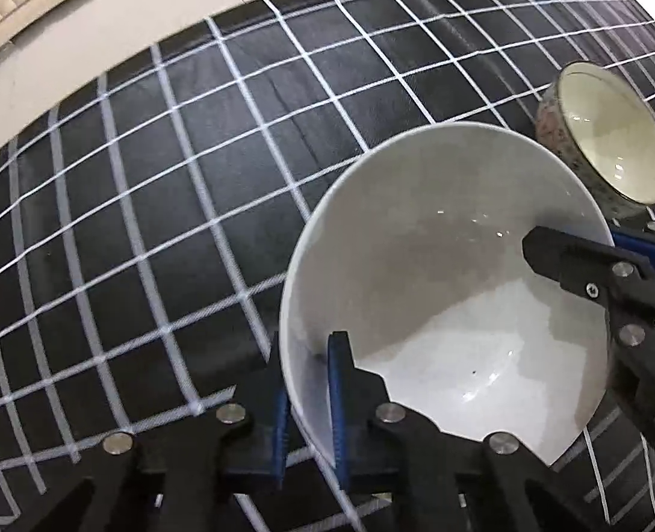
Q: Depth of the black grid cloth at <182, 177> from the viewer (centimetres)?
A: 21.9 centimeters
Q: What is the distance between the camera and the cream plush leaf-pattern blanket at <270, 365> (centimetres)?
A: I don't see the cream plush leaf-pattern blanket anywhere in the frame.
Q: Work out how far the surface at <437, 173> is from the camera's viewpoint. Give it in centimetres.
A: 12.6 centimeters
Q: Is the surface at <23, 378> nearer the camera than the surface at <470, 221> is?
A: No
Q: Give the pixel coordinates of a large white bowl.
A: <447, 272>
